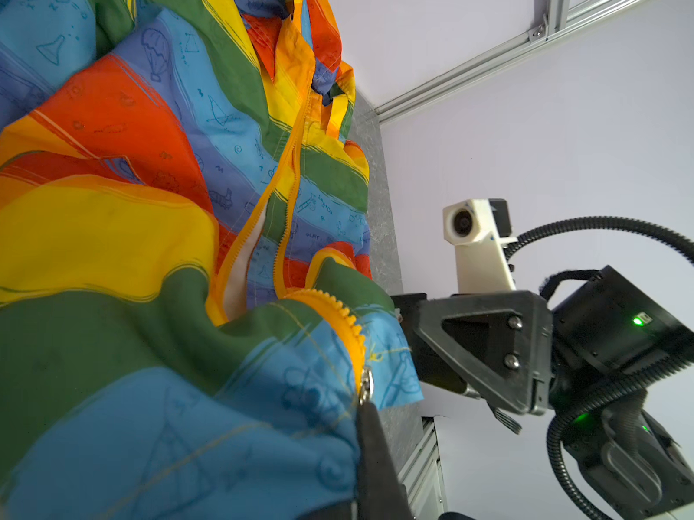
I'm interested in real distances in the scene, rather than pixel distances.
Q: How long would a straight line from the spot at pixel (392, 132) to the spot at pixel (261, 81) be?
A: 20.5 inches
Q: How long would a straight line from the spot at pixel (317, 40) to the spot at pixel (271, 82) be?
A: 5.0 inches
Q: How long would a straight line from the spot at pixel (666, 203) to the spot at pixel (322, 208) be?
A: 24.4 inches
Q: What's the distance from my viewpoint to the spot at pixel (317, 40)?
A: 16.1 inches
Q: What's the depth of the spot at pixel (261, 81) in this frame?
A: 12.6 inches
